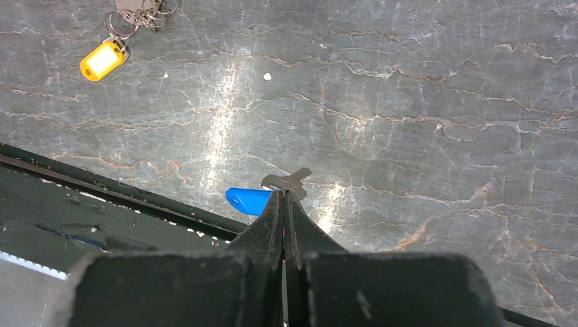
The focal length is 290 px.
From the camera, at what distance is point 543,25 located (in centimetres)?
22.7

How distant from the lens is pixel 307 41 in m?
0.253

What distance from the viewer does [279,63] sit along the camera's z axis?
0.261 meters

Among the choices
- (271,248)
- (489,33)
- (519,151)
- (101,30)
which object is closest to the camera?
(271,248)

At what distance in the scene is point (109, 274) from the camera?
0.032 meters

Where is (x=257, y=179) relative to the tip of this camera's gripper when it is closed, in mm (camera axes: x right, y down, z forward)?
(-28, -2, 145)

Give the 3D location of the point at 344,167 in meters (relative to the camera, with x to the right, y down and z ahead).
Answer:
(0.054, 0.003, 0.278)

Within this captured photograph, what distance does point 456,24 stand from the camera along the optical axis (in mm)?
235

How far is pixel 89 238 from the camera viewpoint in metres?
0.338

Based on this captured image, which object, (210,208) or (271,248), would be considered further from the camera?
(210,208)

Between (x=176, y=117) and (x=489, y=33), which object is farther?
(x=176, y=117)

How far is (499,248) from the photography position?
0.279 meters

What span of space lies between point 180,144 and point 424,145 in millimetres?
234

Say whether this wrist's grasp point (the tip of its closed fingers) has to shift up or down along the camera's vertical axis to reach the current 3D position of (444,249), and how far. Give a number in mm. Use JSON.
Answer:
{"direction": "down", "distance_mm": 67}

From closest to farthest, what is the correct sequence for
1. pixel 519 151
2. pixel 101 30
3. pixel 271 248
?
pixel 271 248, pixel 519 151, pixel 101 30

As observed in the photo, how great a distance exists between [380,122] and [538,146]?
0.442 feet

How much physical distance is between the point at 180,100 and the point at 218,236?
0.147 m

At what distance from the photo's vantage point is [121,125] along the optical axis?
0.978 feet

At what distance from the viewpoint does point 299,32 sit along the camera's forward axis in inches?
9.93

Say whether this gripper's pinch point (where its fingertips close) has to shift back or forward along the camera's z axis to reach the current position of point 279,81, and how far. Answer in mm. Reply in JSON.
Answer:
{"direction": "forward", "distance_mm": 116}

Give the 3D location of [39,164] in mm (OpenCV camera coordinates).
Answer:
(-282, 0, 330)

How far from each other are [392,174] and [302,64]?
13.0 cm

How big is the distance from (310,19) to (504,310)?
13.51 inches

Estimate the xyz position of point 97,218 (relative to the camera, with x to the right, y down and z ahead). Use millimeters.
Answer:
(-216, 62, 331)

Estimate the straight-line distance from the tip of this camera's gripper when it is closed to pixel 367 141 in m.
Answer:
0.146

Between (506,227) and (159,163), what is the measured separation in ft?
1.133

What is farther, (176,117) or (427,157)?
(176,117)
